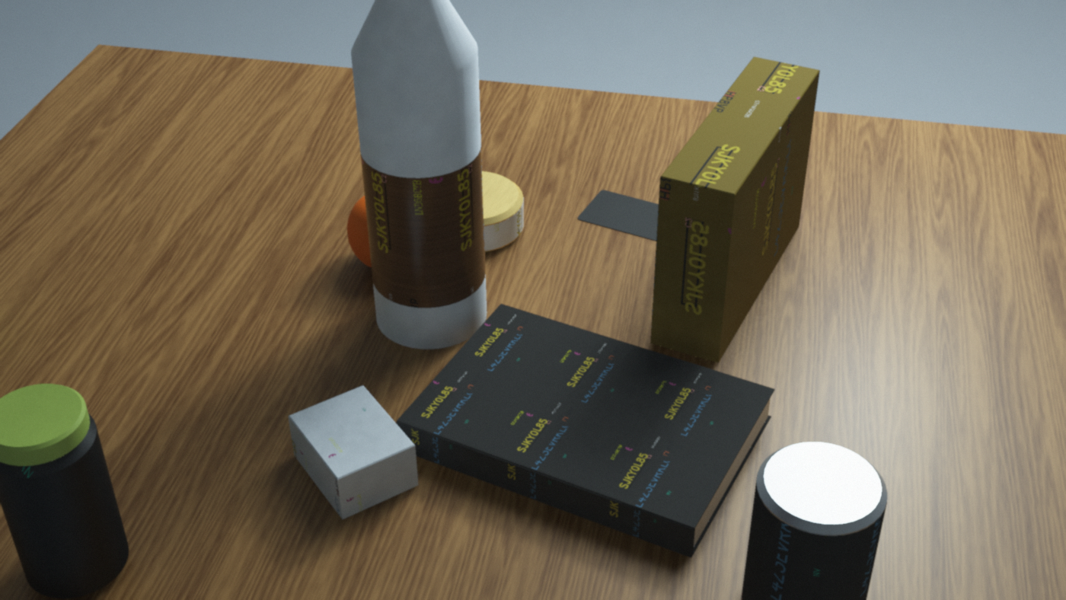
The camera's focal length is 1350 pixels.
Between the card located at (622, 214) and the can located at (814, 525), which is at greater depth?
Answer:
The card.
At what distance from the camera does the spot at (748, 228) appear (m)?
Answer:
1.004 m.
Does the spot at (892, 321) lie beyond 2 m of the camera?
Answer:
No.
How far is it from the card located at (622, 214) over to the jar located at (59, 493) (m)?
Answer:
0.569 m.
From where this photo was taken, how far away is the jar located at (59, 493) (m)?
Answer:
0.793 m.
